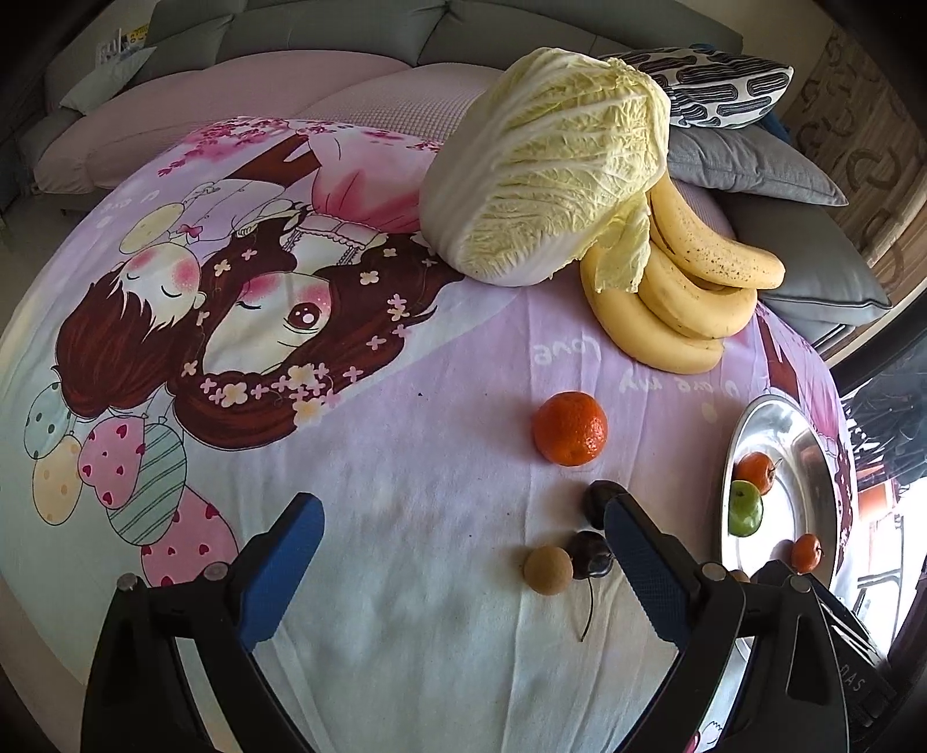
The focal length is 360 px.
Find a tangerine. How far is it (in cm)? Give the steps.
Location: (571, 424)
Endpoints: (569, 391), (569, 466)
Apparent size = 466 - 391 = 75 px
Actual size: about 3.8 cm
Depth = focal length * actual size / apparent size = 360 * 3.8 / 75 = 18.2 cm
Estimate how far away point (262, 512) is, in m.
0.146
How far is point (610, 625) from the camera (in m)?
0.154
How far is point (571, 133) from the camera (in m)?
0.113
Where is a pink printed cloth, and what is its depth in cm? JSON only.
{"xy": [252, 331], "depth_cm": 18.3}
